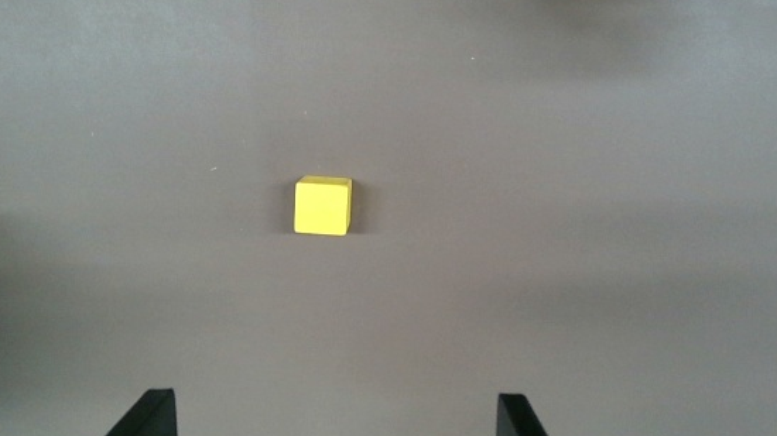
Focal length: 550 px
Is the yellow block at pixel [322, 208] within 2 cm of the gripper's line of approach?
Nope.
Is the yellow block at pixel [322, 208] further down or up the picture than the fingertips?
Up.
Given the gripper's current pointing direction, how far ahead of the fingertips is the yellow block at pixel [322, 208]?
About 36 cm.
